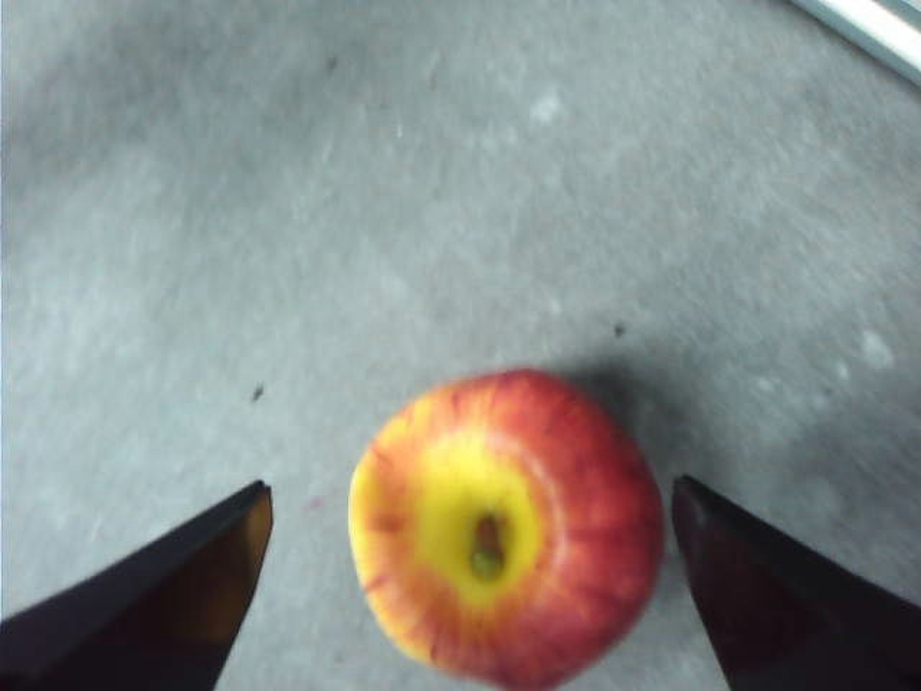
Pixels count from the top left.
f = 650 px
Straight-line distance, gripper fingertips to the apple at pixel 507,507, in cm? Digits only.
1
